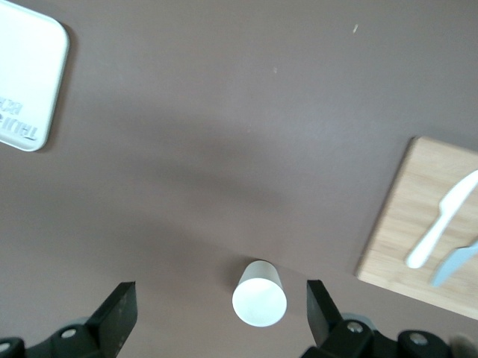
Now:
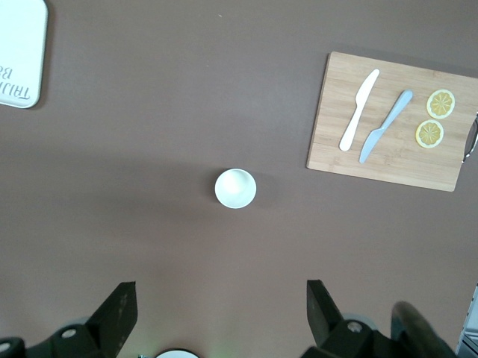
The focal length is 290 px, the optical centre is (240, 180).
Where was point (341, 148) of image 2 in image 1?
[409, 263]
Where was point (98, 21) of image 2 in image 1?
[124, 60]
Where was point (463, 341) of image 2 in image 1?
out of view
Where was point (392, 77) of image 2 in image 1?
out of view
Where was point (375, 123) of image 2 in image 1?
[464, 239]
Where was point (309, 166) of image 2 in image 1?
[359, 277]
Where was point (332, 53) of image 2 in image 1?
[419, 139]
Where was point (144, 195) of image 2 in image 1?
[149, 271]
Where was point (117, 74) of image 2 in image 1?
[137, 126]
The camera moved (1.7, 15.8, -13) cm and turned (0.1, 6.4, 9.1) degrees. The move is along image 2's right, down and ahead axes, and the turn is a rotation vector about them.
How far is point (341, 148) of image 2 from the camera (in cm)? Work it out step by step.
In image 1: (409, 263)
Lens distortion: small
Without the rotation = (409, 263) rotated by (-0.1, -6.4, -9.1) degrees = (378, 235)
Disparity in y = 235 − 148 = 87 px
Pixels from centre = 235 − 180 = 55 px
Depth = (focal length × move down − pixels from centre × move ahead) ÷ disparity = (290 × 15.8 − 55 × (-13)) ÷ 87 = (4582 − (-715)) ÷ 87 = 5297 ÷ 87 = 60.9 cm
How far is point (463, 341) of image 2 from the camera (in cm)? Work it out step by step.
In image 1: out of view, so can't triangulate
Depth ≈ 70.9 cm
